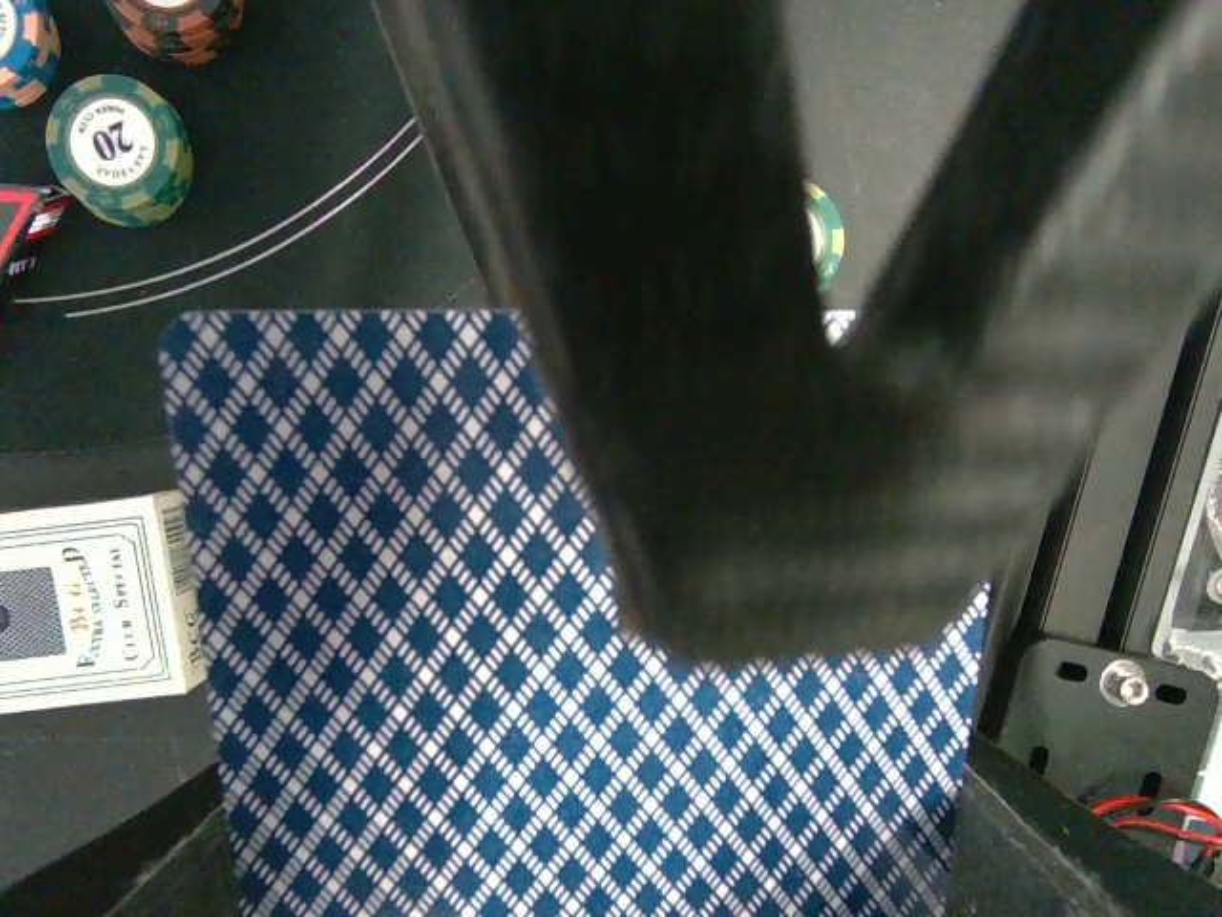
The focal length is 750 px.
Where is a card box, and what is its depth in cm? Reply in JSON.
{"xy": [96, 602], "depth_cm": 23.5}
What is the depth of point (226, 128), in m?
0.241
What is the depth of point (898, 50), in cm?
24.3
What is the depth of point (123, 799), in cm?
26.0
